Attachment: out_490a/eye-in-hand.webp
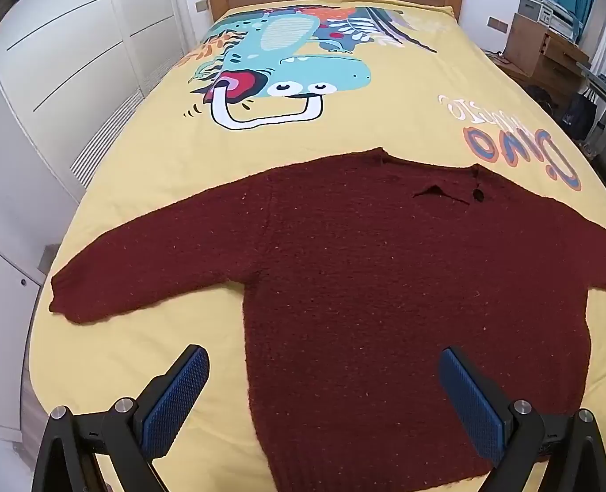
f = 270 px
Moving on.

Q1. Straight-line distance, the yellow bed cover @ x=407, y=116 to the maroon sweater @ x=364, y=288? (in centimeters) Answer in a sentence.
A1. The actual distance between the yellow bed cover @ x=407, y=116 and the maroon sweater @ x=364, y=288 is close to 39.8 cm.

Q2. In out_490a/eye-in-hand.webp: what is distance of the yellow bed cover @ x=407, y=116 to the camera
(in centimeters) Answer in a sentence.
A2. The yellow bed cover @ x=407, y=116 appears at a camera distance of 48.8 cm.

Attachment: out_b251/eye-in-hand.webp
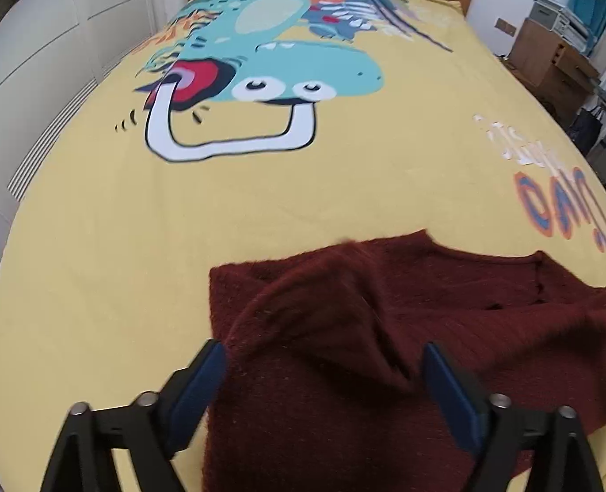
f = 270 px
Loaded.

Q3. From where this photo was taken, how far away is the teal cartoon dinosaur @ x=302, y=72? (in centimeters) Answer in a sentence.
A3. By my estimate, the teal cartoon dinosaur @ x=302, y=72 is 42.4 cm from the camera.

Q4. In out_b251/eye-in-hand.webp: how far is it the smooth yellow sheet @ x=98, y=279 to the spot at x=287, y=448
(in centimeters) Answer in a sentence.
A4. The Euclidean distance from the smooth yellow sheet @ x=98, y=279 to the spot at x=287, y=448 measures 24.4 cm.

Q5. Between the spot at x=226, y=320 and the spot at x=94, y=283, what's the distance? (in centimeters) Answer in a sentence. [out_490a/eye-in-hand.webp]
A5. Going straight from the spot at x=226, y=320 to the spot at x=94, y=283 covers 25.4 cm.

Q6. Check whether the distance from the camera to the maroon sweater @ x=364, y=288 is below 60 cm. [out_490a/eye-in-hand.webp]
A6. yes

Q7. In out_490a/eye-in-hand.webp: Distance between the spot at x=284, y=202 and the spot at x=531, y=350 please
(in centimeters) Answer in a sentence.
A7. In the real scene, the spot at x=284, y=202 and the spot at x=531, y=350 are separated by 38.7 cm, point to point.

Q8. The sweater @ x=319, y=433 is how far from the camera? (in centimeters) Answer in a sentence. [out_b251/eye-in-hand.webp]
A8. Measured from the camera, the sweater @ x=319, y=433 is 13.9 cm away.

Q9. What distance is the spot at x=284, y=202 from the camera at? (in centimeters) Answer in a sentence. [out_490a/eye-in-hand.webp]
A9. By my estimate, the spot at x=284, y=202 is 36.7 cm from the camera.

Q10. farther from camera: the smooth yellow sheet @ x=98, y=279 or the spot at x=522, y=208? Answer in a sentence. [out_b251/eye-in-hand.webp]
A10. Of the smooth yellow sheet @ x=98, y=279 and the spot at x=522, y=208, the more remote from the camera is the spot at x=522, y=208.

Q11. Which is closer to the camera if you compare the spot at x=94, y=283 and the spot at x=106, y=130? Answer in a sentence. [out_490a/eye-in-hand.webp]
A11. Of the spot at x=106, y=130 and the spot at x=94, y=283, the one nearer the lens is the spot at x=94, y=283.

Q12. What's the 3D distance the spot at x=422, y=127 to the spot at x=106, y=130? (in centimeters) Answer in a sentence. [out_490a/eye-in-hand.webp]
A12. The real-world distance between the spot at x=422, y=127 and the spot at x=106, y=130 is approximately 119.4 cm.

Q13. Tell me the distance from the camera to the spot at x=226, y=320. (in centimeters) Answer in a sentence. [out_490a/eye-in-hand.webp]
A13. The camera's distance to the spot at x=226, y=320 comes out to 30.1 cm.

